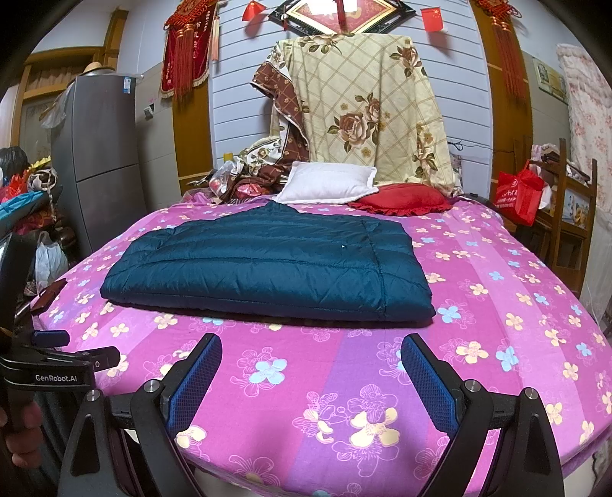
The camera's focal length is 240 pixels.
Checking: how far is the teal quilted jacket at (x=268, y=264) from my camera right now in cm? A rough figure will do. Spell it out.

twenty-eight centimetres

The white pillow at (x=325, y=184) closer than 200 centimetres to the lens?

yep

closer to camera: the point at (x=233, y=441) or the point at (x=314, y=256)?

the point at (x=233, y=441)

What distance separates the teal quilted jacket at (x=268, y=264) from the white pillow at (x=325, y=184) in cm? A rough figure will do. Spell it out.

seventy-two centimetres

